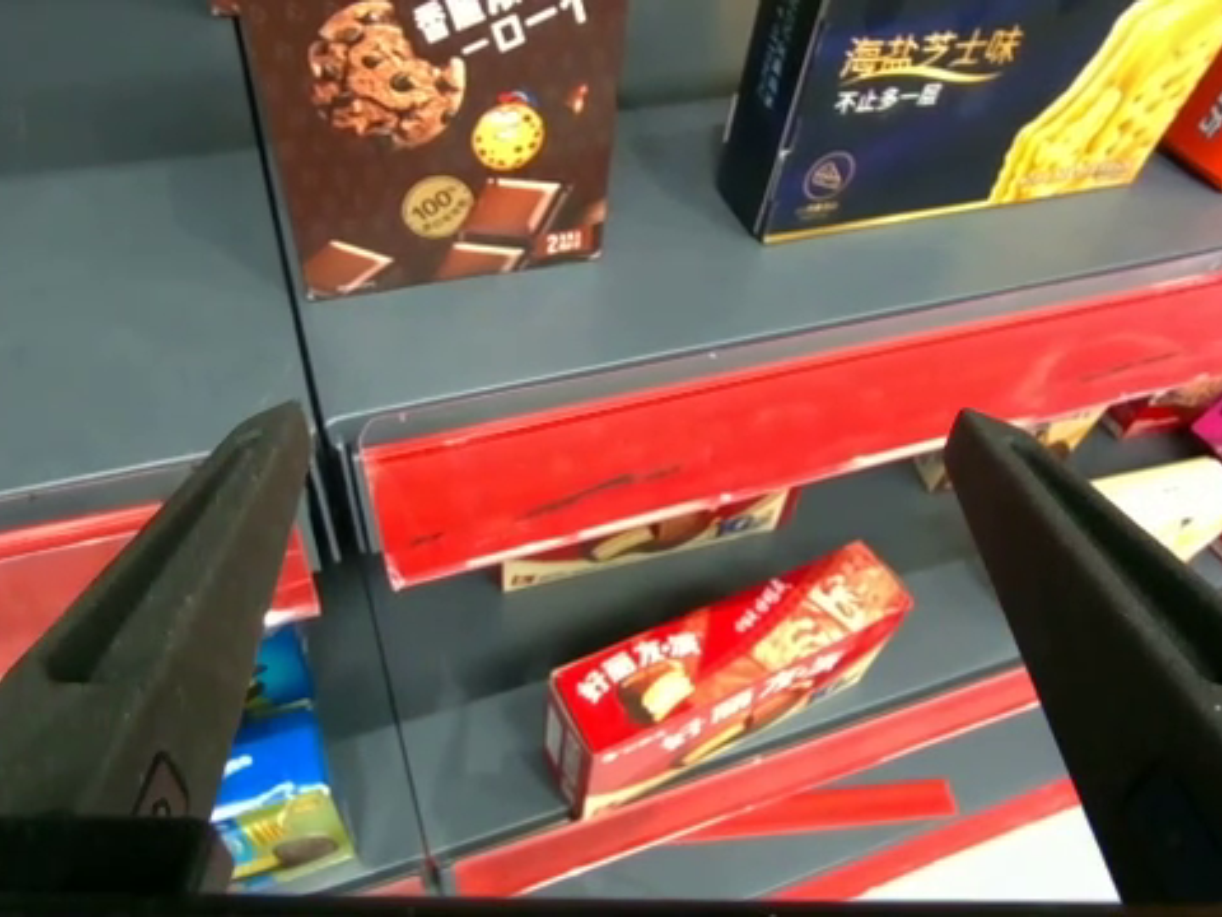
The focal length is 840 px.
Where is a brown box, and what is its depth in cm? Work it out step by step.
Pixel: (439, 100)
Edge pixels: (271, 149), (609, 149)
Span in pixels = 609 - 271 = 338 px
Physical span ≈ 8.0 cm
Depth = focal length · physical span / span in pixels = 840 · 8.0 / 338 = 19.9 cm
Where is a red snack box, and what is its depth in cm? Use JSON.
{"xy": [660, 699], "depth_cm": 46.3}
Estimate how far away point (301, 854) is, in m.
0.46
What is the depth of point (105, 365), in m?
0.20
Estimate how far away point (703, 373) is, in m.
0.22
